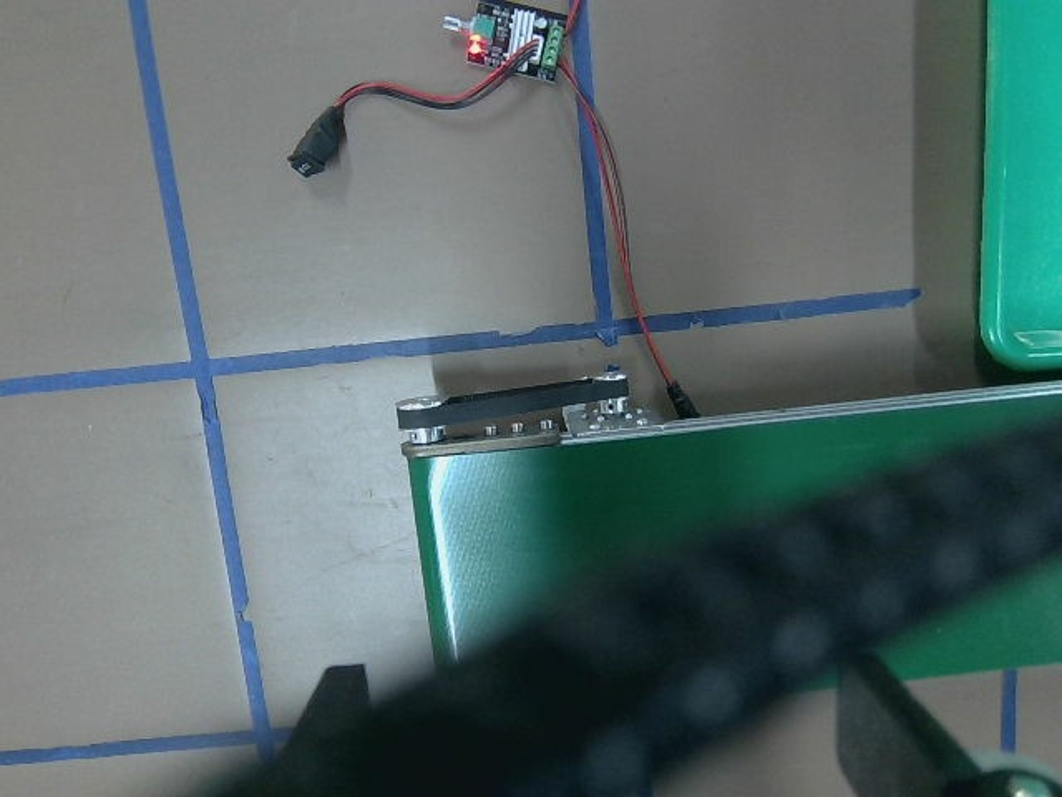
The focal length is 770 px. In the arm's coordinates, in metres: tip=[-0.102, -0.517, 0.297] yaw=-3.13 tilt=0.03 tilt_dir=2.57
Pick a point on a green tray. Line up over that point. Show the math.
Green tray: at (1023, 145)
Going straight down, the gripper lands at: (554, 457)
Offset right in the image ≈ 0.270 m
Offset up in the image ≈ 0.159 m
Image right, in the arm's axes = (cos(yaw), sin(yaw)) = (cos(-3.13), sin(-3.13)) = (-1.000, -0.012)
Image up, in the arm's axes = (-sin(yaw), cos(yaw)) = (0.012, -1.000)
Move = offset right · image right + offset up · image up = 0.270 · (-1.000, -0.012) + 0.159 · (0.012, -1.000) = (-0.268, -0.162) m
Target = tip + move = (-0.102, -0.517) + (-0.268, -0.162) = (-0.370, -0.679) m
Distance to move = √((-0.268)² + (-0.162)²) = 0.313 m
Lined up already (within 0.02 m)? 0.313 ≥ 0.02, so no
